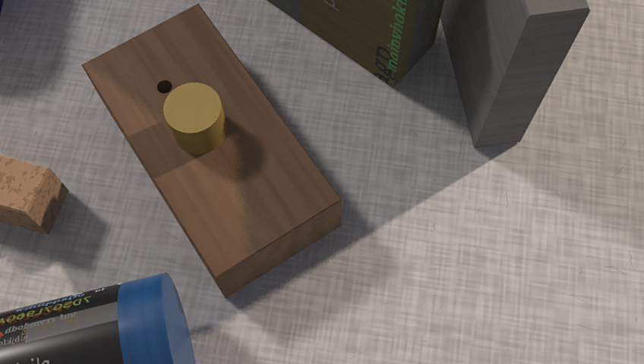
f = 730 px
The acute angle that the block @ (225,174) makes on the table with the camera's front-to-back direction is 32 degrees.
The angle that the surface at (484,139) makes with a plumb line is 0 degrees.
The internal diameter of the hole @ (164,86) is 0.006 meters.
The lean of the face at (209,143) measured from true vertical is 0 degrees.
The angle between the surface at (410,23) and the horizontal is 90 degrees.
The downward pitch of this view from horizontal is 67 degrees.
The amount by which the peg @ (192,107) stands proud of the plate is 0.018 meters.
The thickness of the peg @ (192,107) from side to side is 0.022 meters.
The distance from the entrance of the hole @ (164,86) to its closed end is 0.007 meters.
